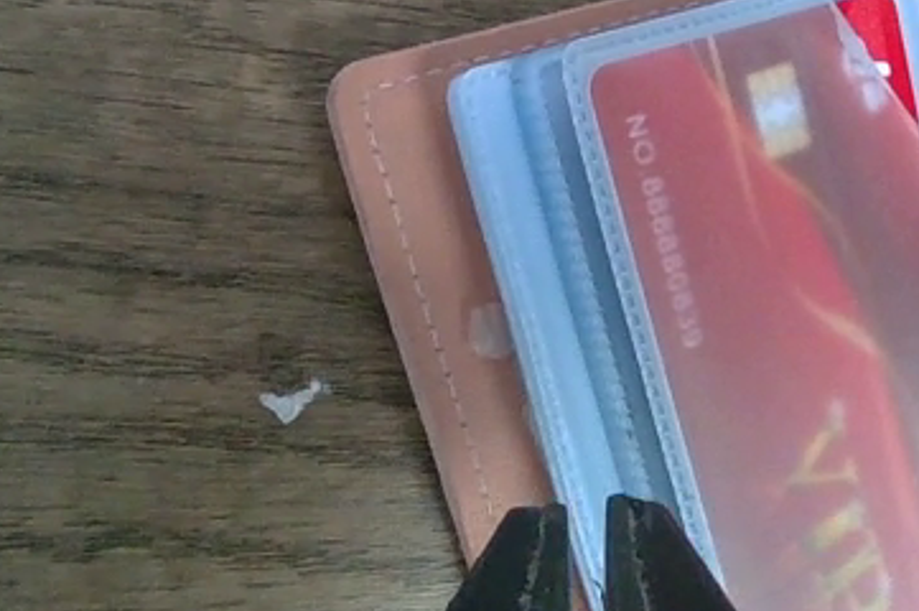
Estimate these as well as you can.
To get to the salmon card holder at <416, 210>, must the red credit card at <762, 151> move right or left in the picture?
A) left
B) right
A)

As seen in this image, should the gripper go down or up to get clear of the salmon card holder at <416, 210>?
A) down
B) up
A)

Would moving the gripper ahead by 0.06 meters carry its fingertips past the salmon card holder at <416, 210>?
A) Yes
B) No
A)

